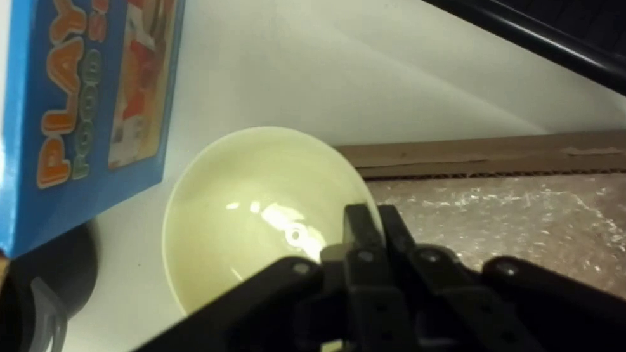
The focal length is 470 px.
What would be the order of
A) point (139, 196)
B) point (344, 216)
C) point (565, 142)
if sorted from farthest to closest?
1. point (139, 196)
2. point (565, 142)
3. point (344, 216)

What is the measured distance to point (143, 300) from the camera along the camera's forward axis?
1.082ft

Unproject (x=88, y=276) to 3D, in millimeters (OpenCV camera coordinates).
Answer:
(-151, 68, 304)

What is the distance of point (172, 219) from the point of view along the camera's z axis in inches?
6.98

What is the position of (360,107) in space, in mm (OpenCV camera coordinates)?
(30, -43, 297)

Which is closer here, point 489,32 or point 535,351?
point 535,351

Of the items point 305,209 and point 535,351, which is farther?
point 305,209

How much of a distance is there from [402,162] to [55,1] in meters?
0.171

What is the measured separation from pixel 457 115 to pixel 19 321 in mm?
271

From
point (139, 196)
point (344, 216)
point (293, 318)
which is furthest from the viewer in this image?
point (139, 196)

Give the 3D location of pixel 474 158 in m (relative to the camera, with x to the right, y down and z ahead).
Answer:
(0.081, -0.009, 0.242)

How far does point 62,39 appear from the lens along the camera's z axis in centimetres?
15.7

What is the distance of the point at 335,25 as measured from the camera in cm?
29.0

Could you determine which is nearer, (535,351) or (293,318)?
(535,351)

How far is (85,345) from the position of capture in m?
0.339

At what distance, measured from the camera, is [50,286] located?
252mm

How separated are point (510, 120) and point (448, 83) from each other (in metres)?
0.044

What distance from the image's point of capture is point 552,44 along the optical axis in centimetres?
25.1

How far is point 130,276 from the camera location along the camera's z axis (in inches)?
12.87

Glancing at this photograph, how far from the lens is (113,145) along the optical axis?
214 mm

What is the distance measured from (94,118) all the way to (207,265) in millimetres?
78

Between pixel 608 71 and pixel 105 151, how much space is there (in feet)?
0.833
